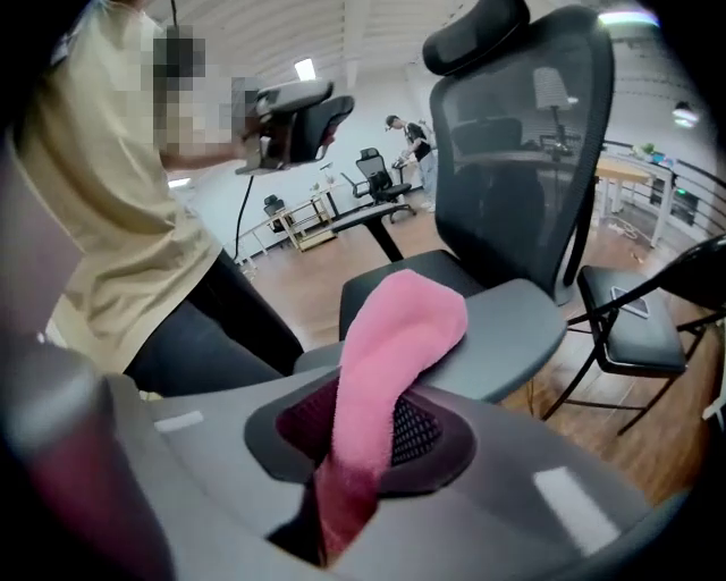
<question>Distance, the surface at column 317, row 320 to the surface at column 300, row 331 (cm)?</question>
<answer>~15.6 cm</answer>
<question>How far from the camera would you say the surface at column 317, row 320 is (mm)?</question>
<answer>~1262 mm</answer>
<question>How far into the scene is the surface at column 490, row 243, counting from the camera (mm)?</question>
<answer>~315 mm</answer>
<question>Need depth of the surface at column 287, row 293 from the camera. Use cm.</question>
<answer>~179.2 cm</answer>
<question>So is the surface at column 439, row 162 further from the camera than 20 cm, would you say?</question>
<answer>yes</answer>
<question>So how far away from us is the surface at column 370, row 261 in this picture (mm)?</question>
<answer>~1700 mm</answer>
